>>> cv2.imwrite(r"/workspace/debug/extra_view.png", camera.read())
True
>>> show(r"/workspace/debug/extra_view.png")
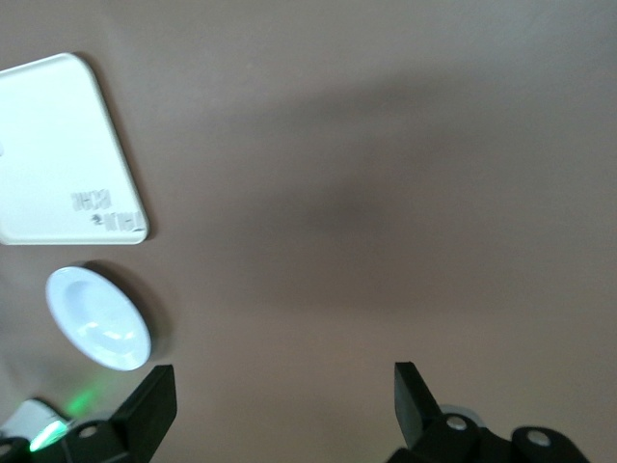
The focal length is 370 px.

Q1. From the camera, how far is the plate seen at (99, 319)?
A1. 69.6 centimeters.

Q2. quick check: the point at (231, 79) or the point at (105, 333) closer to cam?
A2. The point at (231, 79).

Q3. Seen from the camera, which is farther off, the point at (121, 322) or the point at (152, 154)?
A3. The point at (121, 322).

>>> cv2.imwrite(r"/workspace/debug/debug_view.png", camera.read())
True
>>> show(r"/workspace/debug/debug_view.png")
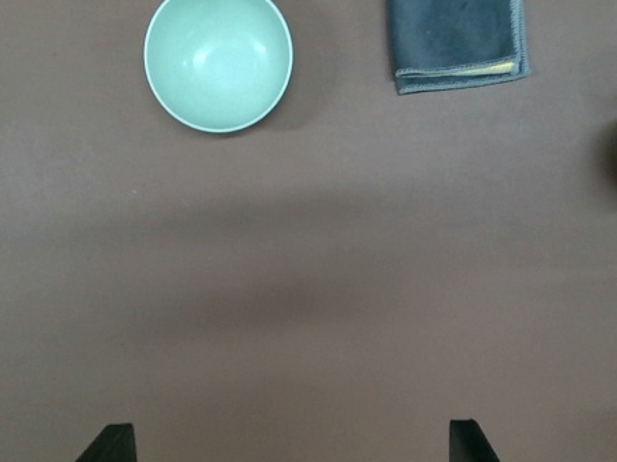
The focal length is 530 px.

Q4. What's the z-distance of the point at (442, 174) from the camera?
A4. 52.0 centimeters.

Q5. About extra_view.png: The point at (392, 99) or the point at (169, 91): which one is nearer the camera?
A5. The point at (392, 99).

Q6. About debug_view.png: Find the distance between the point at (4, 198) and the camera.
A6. 58.3 centimeters.

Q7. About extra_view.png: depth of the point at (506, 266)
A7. 39.3 centimeters.

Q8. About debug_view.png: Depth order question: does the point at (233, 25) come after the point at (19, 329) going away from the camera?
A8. No.

